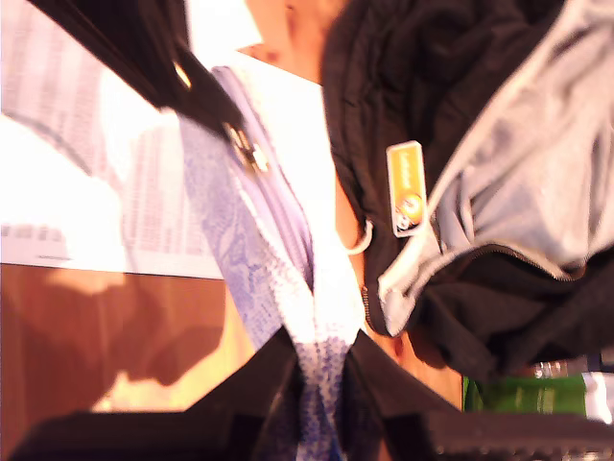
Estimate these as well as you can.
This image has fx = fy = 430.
In the real scene, the zipper @ 287,216 and the spot at 368,147 are separated by 34.9 cm, point to point.
From where the picture was taken, the zipper @ 287,216 is about 12.7 cm away.
Relative to the camera, the spot at 29,207 sits at a depth of 29.1 cm.
The Euclidean distance from the spot at 104,125 to the spot at 377,421 measures 32.4 cm.
